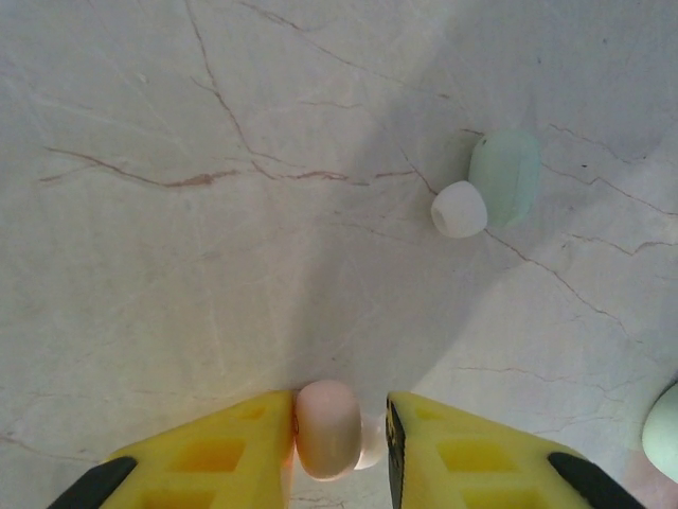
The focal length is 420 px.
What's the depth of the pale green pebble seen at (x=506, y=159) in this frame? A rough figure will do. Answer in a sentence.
Along the camera's viewing axis, the pale green pebble seen at (x=506, y=159) is 3 in out.

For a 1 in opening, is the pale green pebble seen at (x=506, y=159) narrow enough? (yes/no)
yes

